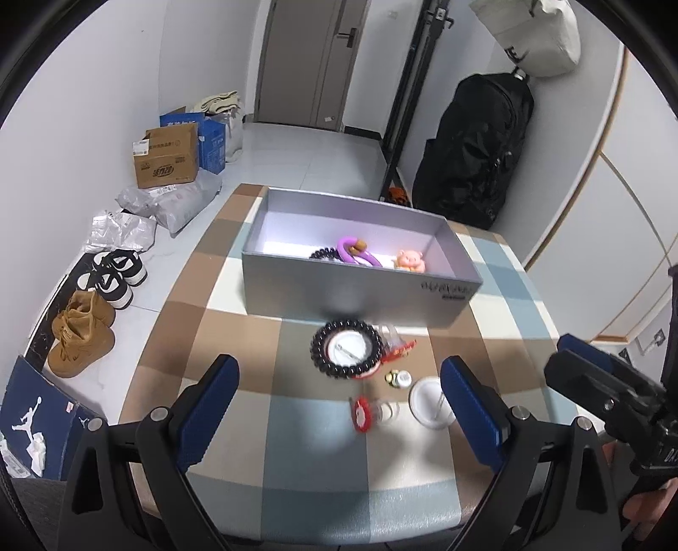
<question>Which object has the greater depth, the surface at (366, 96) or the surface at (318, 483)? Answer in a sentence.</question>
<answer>In terms of distance to the camera, between the surface at (366, 96) and the surface at (318, 483) the larger belongs to the surface at (366, 96).</answer>
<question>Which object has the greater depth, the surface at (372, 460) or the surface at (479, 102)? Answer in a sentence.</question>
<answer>In terms of distance to the camera, between the surface at (372, 460) and the surface at (479, 102) the larger belongs to the surface at (479, 102).</answer>
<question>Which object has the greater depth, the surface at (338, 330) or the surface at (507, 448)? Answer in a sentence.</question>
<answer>In terms of distance to the camera, between the surface at (338, 330) and the surface at (507, 448) the larger belongs to the surface at (338, 330).</answer>
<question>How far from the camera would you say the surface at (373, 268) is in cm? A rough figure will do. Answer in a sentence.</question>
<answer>Looking through the camera, the surface at (373, 268) is about 17cm away.</answer>
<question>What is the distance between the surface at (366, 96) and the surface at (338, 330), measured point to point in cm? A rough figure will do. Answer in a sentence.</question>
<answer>distance from the surface at (366, 96) to the surface at (338, 330) is roughly 245cm</answer>
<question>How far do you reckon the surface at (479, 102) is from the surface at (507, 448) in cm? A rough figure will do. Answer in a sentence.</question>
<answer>Taking depth into account, the surface at (479, 102) and the surface at (507, 448) are 61cm apart.</answer>
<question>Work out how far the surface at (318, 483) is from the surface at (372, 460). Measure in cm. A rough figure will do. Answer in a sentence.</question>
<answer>The estimated distance from the surface at (372, 460) to the surface at (318, 483) is 4cm.</answer>
